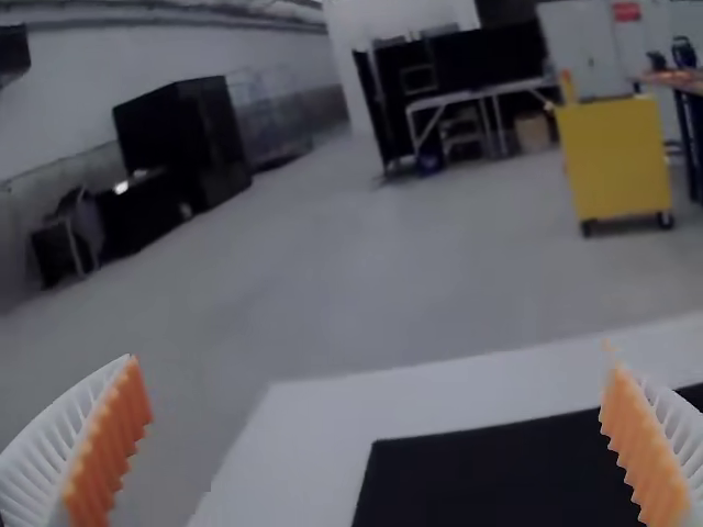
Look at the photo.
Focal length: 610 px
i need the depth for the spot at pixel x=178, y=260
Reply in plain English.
Approximately 5.58 metres.
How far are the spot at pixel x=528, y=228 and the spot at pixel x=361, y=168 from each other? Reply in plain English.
Around 4.04 metres.
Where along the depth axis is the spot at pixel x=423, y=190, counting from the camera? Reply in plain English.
About 5.81 metres from the camera.
